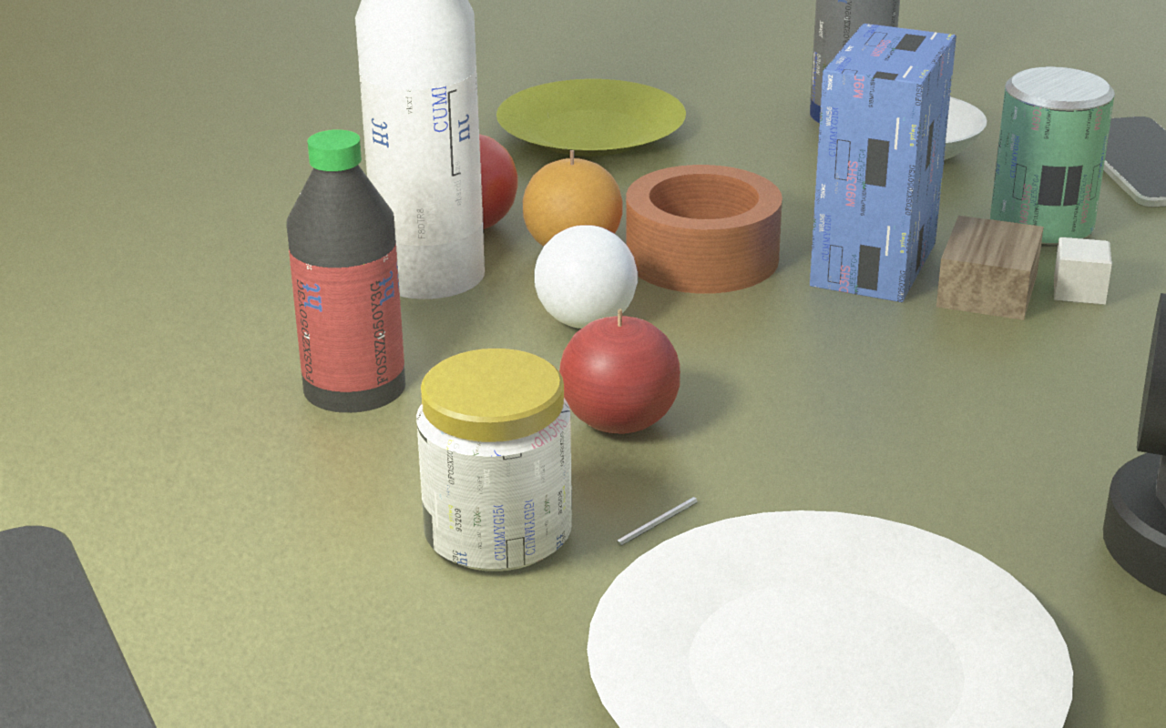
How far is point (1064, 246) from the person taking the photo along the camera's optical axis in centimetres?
118.5

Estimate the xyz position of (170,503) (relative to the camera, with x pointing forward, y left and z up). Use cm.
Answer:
(98.8, 23.0, -7.8)

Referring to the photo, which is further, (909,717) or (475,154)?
(475,154)

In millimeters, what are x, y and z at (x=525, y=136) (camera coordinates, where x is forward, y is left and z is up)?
(1400, 46, 180)

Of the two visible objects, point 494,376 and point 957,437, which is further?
point 957,437

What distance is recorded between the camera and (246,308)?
3.901ft

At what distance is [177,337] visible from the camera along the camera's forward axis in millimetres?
1155

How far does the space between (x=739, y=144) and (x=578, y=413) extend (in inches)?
18.25

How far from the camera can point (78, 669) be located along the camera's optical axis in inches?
33.45

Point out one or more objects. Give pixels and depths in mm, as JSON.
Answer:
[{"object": "phone", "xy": [1138, 159], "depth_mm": 1371}, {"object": "plate", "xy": [591, 116], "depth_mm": 1469}]

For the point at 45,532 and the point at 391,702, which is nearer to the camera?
the point at 391,702

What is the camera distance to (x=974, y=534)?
95.6 centimetres

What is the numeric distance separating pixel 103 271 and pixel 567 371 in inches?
15.54

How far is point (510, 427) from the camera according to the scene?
0.89 m

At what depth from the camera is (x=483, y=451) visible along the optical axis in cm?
88.9

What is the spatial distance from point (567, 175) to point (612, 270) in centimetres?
12.4

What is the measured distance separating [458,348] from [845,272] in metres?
0.27

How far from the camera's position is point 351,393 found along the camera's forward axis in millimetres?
1064
